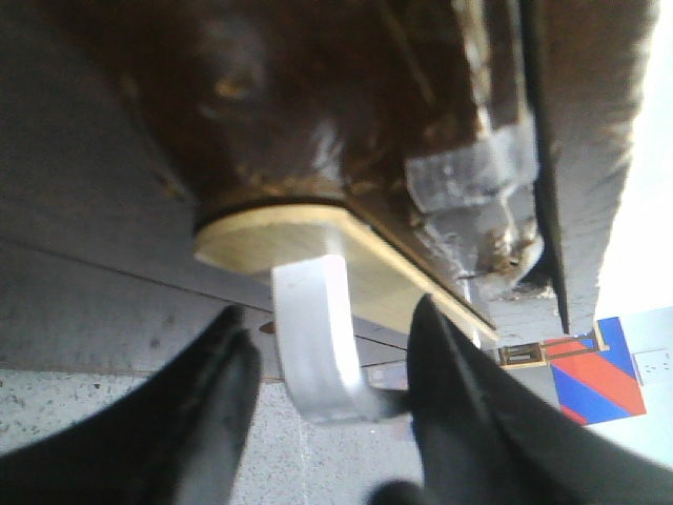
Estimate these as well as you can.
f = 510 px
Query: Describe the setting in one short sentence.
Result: It is an indoor spot beside dark brown, glossy furniture above a pale grey speckled surface.
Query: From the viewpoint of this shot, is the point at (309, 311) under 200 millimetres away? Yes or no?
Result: yes
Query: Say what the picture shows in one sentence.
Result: A close-up, wide-angle view shows dark gripper fingers around a pale, hooked handle-like piece on shiny brown furniture with a light wood-coloured edge, with a red and blue item in the background on the right.
